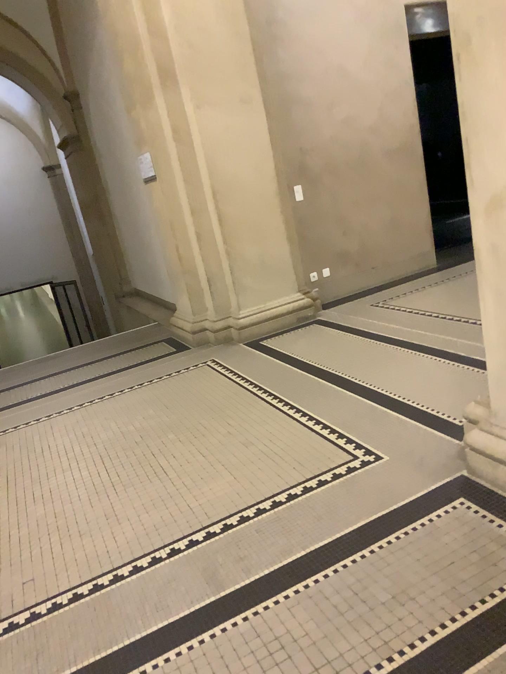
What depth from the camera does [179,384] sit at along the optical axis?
432cm

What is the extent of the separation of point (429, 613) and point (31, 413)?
11.3 feet

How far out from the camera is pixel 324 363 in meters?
4.05

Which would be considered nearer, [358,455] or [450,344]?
[358,455]

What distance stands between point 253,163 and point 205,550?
352 cm

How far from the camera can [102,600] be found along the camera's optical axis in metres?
2.10

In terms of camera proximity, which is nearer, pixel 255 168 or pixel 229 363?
pixel 229 363

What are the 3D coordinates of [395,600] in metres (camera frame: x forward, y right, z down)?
(1.79, 0.46, 0.87)

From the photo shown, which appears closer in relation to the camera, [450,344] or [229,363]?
[450,344]

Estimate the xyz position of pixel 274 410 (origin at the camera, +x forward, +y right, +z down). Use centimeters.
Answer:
(347, 14, 50)

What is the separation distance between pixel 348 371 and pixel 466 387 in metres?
0.84

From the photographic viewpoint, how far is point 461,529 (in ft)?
6.74

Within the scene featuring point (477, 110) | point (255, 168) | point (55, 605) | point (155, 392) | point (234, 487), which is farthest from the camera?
point (255, 168)

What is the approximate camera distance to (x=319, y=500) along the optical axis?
7.95ft

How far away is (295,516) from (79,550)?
0.96 metres

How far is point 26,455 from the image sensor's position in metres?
3.58

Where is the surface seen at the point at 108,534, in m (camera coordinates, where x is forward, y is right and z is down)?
(2.52, -0.65, 0.93)

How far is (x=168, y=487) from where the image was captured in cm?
282

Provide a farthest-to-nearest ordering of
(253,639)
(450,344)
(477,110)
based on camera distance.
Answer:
1. (450,344)
2. (477,110)
3. (253,639)

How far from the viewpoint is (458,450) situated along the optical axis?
101 inches

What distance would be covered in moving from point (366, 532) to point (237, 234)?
10.9 ft

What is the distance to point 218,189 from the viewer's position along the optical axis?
4934 millimetres

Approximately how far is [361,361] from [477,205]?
81.9 inches
